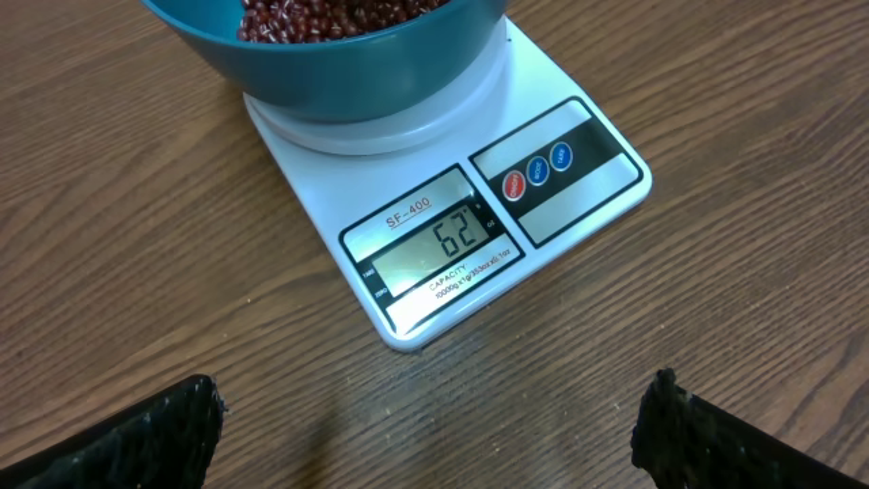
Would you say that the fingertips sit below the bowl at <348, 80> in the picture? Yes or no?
Yes.
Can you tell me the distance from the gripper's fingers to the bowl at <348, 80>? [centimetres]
Something like 11.8 cm.
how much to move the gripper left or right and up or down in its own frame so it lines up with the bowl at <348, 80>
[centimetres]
You'd move 3.1 cm to the left and 5.5 cm up.
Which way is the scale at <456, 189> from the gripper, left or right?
right
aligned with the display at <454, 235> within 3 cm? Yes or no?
Yes
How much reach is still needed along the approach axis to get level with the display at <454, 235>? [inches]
4.5 in along the approach axis.
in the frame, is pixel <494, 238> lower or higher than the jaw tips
Pixel <494, 238> is higher in the frame.
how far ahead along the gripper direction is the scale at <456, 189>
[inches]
Still 5.1 in.
